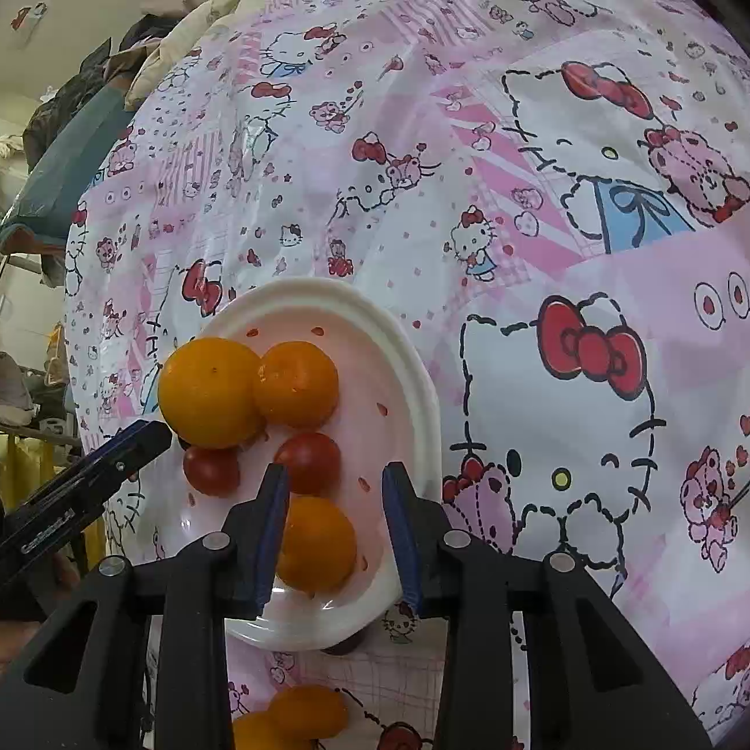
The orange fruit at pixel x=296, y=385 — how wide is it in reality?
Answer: 1.6 in.
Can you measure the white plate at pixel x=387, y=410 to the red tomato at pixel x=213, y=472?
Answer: 4.3 in.
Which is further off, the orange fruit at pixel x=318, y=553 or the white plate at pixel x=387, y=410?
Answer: The white plate.
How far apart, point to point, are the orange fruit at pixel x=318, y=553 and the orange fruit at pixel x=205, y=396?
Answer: 3.8 in.
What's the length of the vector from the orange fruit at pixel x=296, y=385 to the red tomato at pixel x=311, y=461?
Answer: 1.4 in.
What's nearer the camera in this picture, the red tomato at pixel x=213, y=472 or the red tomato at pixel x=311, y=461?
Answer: The red tomato at pixel x=311, y=461.
